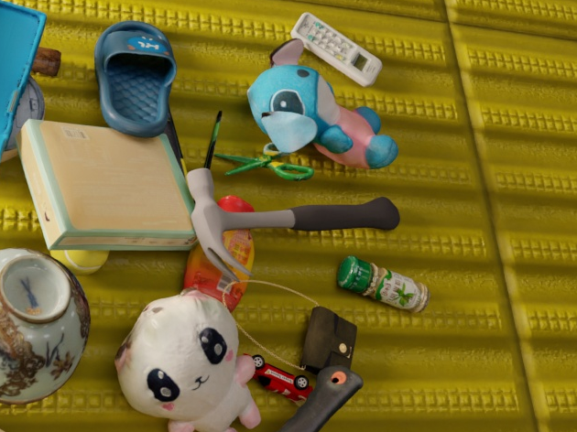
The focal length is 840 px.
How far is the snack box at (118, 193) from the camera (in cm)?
92.0
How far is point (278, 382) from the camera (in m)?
0.92
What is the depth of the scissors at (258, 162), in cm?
104.1
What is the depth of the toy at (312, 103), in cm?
106.8
